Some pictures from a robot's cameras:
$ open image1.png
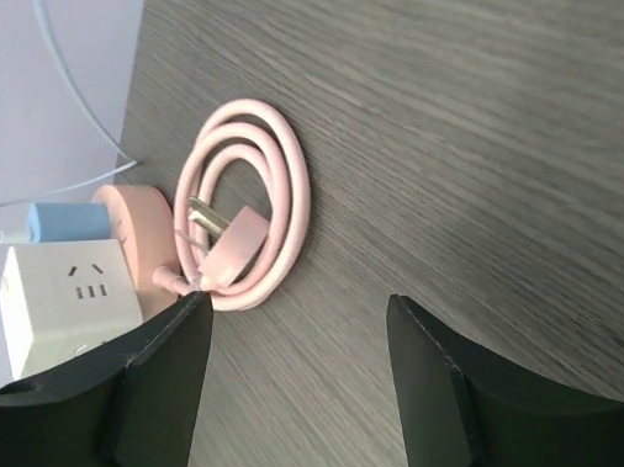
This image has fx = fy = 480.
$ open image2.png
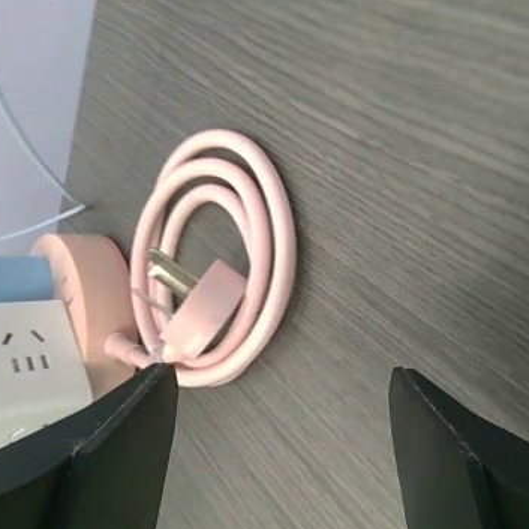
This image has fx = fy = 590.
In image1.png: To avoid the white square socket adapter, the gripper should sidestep right.
